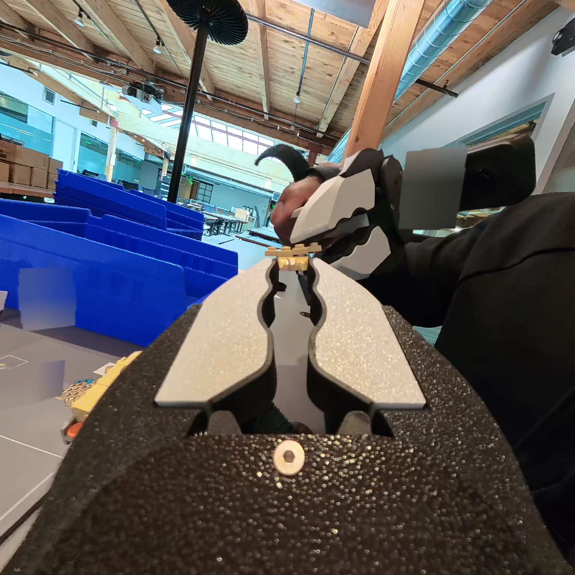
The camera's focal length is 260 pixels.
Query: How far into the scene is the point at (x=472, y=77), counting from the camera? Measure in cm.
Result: Its depth is about 268 cm.
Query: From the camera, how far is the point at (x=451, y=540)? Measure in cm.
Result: It's about 4 cm away.
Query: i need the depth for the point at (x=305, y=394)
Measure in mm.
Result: The camera is 290 mm from the point at (x=305, y=394).
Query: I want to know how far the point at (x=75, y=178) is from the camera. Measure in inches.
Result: The camera is 24 in from the point at (x=75, y=178).
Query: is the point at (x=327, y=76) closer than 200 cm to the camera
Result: Nope.
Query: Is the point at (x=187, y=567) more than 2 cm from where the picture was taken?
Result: Yep.
